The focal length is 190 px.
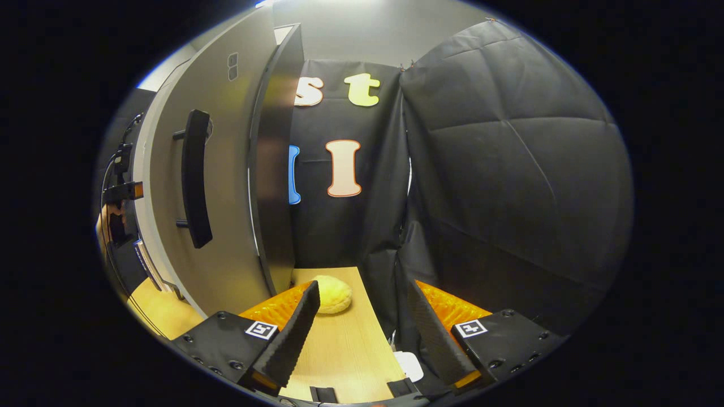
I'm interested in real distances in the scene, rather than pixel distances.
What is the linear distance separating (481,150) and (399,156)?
465 millimetres

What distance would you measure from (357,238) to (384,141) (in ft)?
1.913

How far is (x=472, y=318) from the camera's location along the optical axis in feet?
0.238

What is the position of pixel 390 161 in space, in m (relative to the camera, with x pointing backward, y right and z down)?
(-0.864, 0.134, -0.256)

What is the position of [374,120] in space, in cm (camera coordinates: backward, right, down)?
(-82.1, 5.6, -50.4)

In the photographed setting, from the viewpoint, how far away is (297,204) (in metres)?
0.818

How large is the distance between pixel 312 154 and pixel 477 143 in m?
0.683

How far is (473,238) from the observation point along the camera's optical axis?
1.572ft

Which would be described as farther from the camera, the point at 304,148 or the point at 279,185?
the point at 304,148

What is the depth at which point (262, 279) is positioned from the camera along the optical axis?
341 mm

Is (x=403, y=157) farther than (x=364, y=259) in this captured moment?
No

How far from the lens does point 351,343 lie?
0.370 metres

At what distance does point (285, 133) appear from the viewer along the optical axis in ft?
1.642

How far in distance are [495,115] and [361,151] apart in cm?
63.2

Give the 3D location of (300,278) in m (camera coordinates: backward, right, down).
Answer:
(-0.732, -0.287, 0.367)

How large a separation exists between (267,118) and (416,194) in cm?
68.7

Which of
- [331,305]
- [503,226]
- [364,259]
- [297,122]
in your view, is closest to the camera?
[503,226]

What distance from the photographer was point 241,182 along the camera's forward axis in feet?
0.894

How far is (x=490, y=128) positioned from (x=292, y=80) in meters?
0.645

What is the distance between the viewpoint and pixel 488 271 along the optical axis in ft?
1.362

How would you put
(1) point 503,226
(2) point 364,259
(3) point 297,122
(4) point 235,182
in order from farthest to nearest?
(2) point 364,259, (3) point 297,122, (1) point 503,226, (4) point 235,182

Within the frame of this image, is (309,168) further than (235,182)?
Yes

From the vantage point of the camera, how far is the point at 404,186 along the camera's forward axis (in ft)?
2.805
